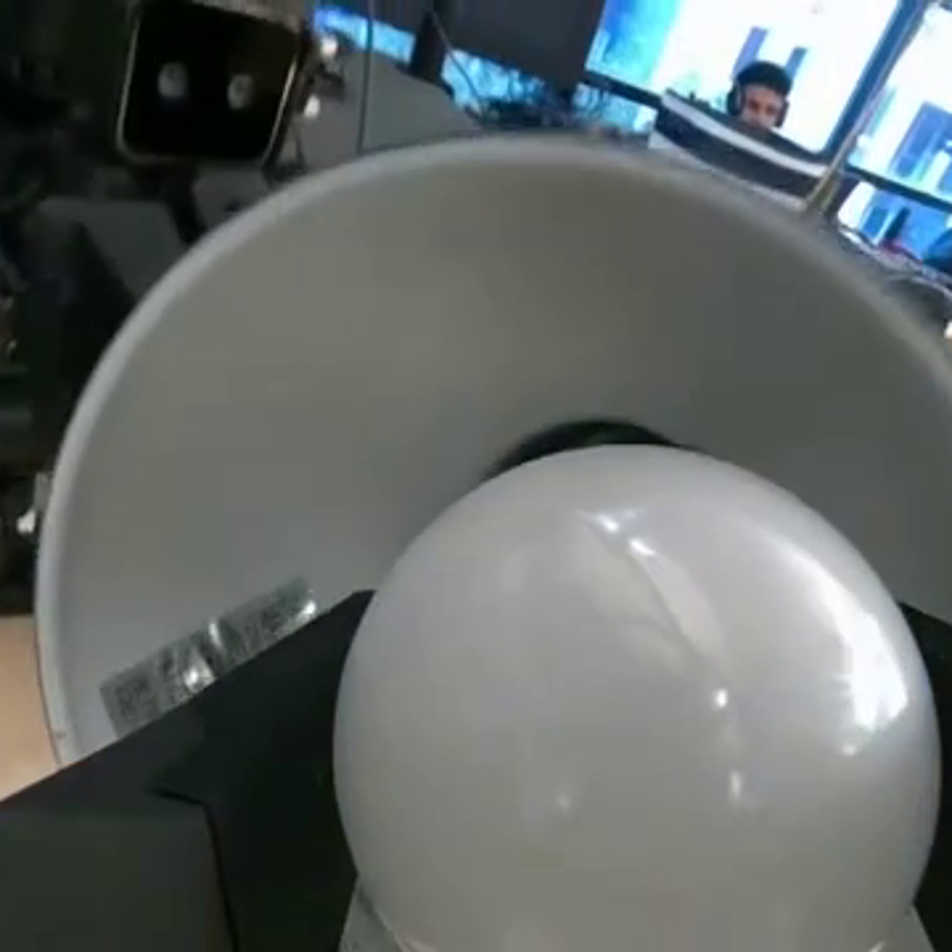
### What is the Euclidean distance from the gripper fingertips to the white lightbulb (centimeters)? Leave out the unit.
4.0

